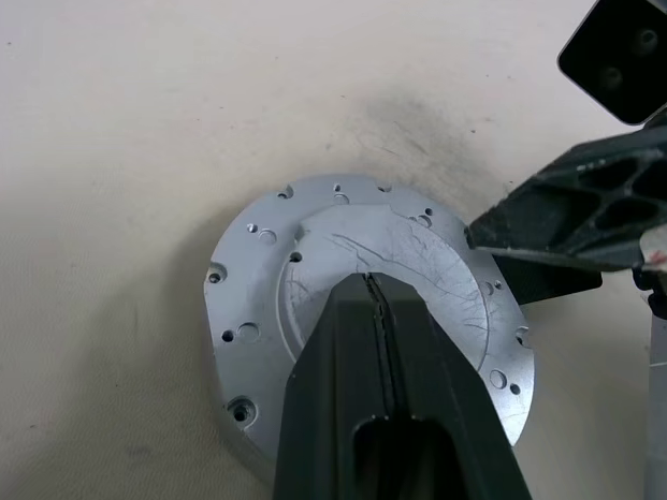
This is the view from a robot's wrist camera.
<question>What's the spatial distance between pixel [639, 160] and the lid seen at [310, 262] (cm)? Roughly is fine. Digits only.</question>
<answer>8</answer>
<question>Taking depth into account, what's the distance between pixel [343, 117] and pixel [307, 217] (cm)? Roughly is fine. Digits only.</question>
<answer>9</answer>
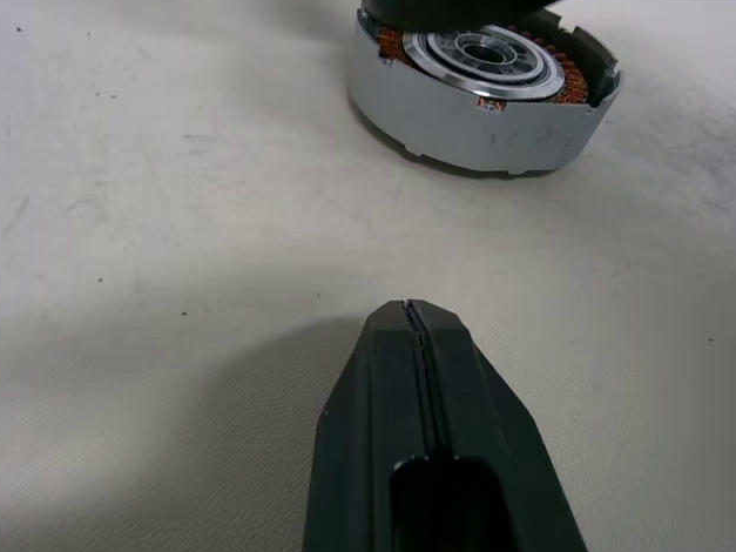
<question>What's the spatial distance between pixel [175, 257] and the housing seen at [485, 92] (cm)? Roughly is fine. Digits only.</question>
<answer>10</answer>
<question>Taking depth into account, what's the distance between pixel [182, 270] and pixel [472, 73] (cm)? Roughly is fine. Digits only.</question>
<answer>11</answer>
